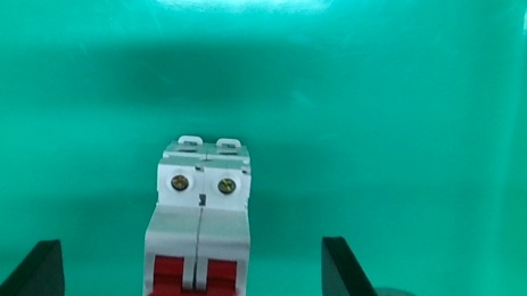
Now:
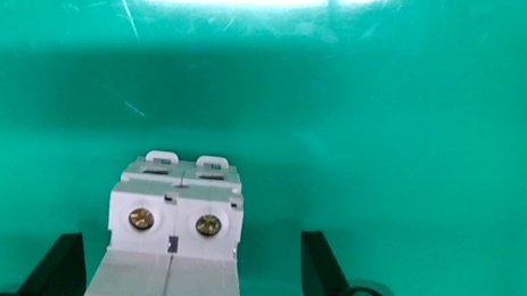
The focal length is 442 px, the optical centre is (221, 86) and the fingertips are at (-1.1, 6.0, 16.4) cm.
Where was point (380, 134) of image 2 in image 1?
[358, 117]
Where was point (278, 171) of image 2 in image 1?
[279, 148]
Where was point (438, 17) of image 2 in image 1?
[401, 27]
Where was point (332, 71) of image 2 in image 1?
[319, 69]
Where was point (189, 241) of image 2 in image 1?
[213, 197]
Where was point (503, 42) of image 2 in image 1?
[452, 43]
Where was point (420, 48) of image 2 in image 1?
[387, 51]
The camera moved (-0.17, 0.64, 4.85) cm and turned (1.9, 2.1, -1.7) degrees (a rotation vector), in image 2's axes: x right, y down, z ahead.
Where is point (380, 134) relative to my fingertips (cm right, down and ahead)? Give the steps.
In image 1: (358, 117)
Lens distortion: small
Without the rotation = (358, 117) rotated by (-1.9, -2.1, 1.7) degrees = (340, 135)
Parallax in x = 340 - 380 = -40 px
Pixels from centre = 340 - 221 = 119 px
Depth = (focal length * move right - pixels from centre * move ahead) / parallax = (442 * (-0.17) - 119 * 4.85) / (-40) = (-75.14 - 577.15) / (-40) = -652.29 / (-40) = 16.3 cm
Right of the camera = (x - centre x) * depth / focal length = (380 - 221) * 16.3 / 442 = 5.9 cm
Down from the camera = (y - centre y) * depth / focal length = (134 - 86) * 16.3 / 442 = 1.8 cm
From the fingertips = (right, down, depth) - fingertips = (5.9, 1.8, 16.3) - (-1.1, 6.0, 16.4) = (7.0, -4.2, -0.1) cm
If I closed now, would that point be between the fingertips? no
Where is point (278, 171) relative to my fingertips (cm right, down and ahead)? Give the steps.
In image 1: (279, 148)
Lens distortion: small
Without the rotation = (279, 148) rotated by (-1.9, -2.1, 1.7) degrees = (261, 164)
Parallax in x = 261 - 278 = -17 px
Pixels from centre = 261 - 221 = 40 px
Depth = (focal length * move right - pixels from centre * move ahead) / parallax = (442 * (-0.17) - 40 * 4.85) / (-17) = (-75.14 - 194) / (-17) = -269.14 / (-17) = 15.8 cm
Right of the camera = (x - centre x) * depth / focal length = (278 - 221) * 15.8 / 442 = 2.0 cm
Down from the camera = (y - centre y) * depth / focal length = (171 - 86) * 15.8 / 442 = 3.0 cm
From the fingertips = (right, down, depth) - fingertips = (2.0, 3.0, 15.8) - (-1.1, 6.0, 16.4) = (3.1, -3.0, -0.6) cm
If I closed now, would that point be between the fingertips? no
